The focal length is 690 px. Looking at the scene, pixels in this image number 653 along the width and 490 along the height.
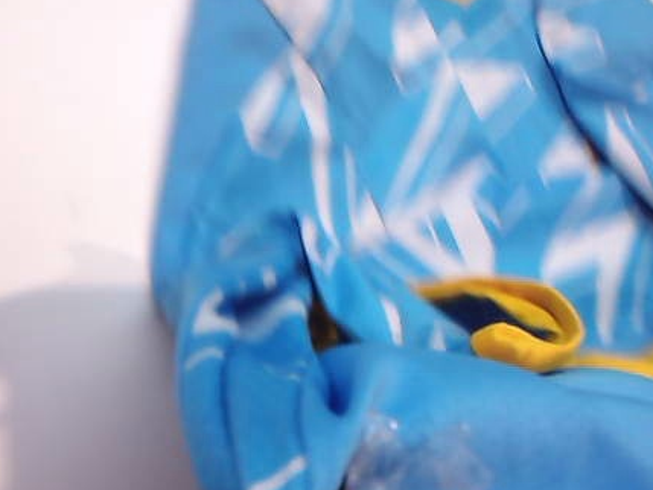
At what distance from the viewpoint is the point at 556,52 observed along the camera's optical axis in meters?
0.368

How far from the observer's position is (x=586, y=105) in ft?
1.208

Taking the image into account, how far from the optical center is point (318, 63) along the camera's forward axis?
11.82 inches

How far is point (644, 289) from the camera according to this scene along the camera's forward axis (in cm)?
34.1

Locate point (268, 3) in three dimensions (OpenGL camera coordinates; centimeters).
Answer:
(-2.5, 10.5, -29.8)

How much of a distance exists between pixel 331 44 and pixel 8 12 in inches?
4.98

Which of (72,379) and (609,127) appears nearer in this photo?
(72,379)

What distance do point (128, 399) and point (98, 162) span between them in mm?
85

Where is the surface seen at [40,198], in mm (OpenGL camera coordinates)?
(-98, 16, -245)

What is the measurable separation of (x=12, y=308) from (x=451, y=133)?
200mm

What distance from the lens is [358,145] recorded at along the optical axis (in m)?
0.303

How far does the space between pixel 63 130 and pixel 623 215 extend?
10.88 inches

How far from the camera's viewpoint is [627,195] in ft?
1.209

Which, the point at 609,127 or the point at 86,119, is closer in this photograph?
the point at 86,119

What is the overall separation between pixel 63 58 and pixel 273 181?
88mm

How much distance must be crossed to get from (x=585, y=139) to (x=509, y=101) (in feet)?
0.180

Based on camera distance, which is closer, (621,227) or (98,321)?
(98,321)

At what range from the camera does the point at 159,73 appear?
27.3cm

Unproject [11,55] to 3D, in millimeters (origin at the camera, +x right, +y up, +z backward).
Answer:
(-111, 67, -251)

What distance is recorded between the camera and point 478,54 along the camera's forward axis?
0.349 metres

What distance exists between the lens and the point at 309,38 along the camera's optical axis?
301 mm
